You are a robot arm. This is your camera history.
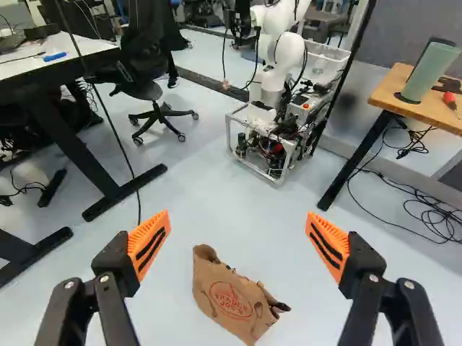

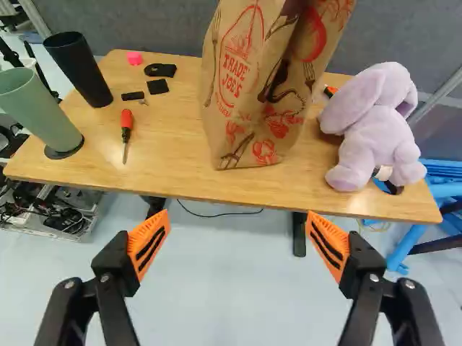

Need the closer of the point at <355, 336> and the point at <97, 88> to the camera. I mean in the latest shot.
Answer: point at <355, 336>
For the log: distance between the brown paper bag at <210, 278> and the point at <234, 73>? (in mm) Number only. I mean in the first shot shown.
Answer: 2808
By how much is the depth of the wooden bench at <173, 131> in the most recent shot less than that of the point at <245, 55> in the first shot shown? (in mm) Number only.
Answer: 2795
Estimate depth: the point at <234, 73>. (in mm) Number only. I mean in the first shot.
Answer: 2626
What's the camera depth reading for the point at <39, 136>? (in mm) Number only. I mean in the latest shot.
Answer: 362
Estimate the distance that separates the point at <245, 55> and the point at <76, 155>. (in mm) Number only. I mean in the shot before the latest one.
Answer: 3477
